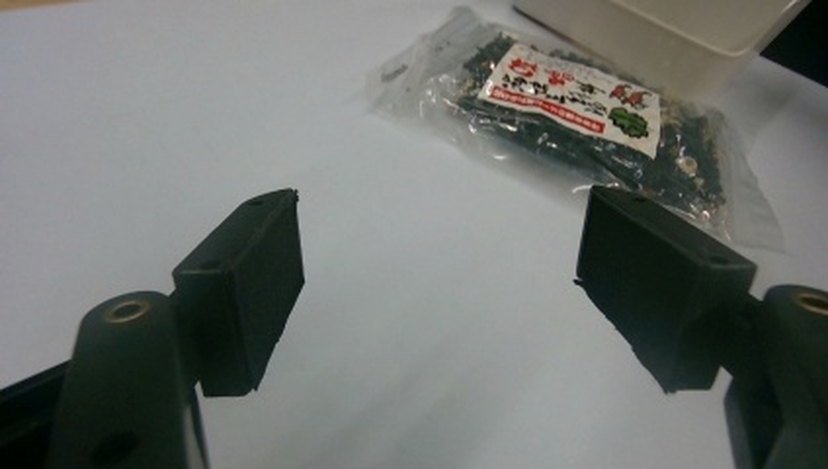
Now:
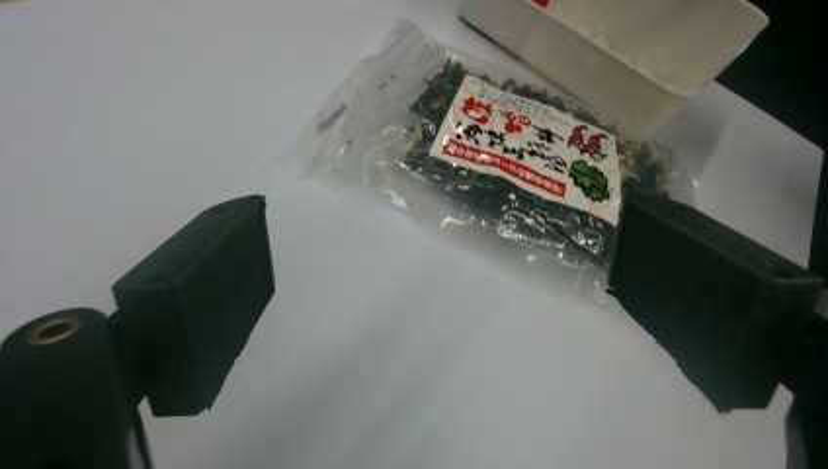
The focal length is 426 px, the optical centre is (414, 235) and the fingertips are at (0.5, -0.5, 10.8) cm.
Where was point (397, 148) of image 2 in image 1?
[450, 91]
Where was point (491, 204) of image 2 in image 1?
[532, 135]
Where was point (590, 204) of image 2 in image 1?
[628, 139]
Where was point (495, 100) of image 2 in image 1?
[540, 62]
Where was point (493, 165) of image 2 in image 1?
[535, 106]
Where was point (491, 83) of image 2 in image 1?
[538, 51]
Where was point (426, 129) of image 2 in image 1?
[476, 81]
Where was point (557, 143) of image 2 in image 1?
[598, 94]
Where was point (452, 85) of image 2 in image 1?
[501, 49]
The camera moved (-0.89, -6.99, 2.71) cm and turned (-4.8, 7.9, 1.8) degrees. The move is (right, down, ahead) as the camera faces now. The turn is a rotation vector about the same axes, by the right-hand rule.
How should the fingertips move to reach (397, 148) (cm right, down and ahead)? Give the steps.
In image 1: (450, 91)
Lens distortion: small
Without the rotation = (450, 91) rotated by (4.8, -7.9, -1.8) degrees = (386, 50)
Disparity in y = 50 - 148 = -98 px
Pixels from centre = 50 - 235 = -185 px
Depth = (focal length * move down - pixels from centre * move ahead) / disparity = (426 * (-6.99) - (-185) * 2.71) / (-98) = (-2977.74 - (-501.35)) / (-98) = -2476.39 / (-98) = 25.3 cm
Right of the camera = (x - centre x) * depth / focal length = (397 - 414) * 25.3 / 426 = -1.0 cm
Down from the camera = (y - centre y) * depth / focal length = (148 - 235) * 25.3 / 426 = -5.2 cm
From the fingertips = (right, down, depth) - fingertips = (-1.0, -5.2, 25.3) - (0.5, -0.5, 10.8) = (-1.5, -4.7, 14.5) cm
Between the fingers? no
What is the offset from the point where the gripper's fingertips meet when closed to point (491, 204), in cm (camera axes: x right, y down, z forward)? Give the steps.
In image 1: (532, 135)
Lens distortion: small
Without the rotation = (532, 135) rotated by (4.8, -7.9, -1.8) degrees = (469, 97)
Disparity in y = 97 - 204 = -107 px
Pixels from centre = 97 - 235 = -138 px
Depth = (focal length * move down - pixels from centre * move ahead) / disparity = (426 * (-6.99) - (-138) * 2.71) / (-107) = (-2977.74 - (-373.98)) / (-107) = -2603.76 / (-107) = 24.3 cm
Right of the camera = (x - centre x) * depth / focal length = (491 - 414) * 24.3 / 426 = 4.4 cm
Down from the camera = (y - centre y) * depth / focal length = (204 - 235) * 24.3 / 426 = -1.8 cm
From the fingertips = (right, down, depth) - fingertips = (4.4, -1.8, 24.3) - (0.5, -0.5, 10.8) = (3.9, -1.3, 13.5) cm
Between the fingers? no
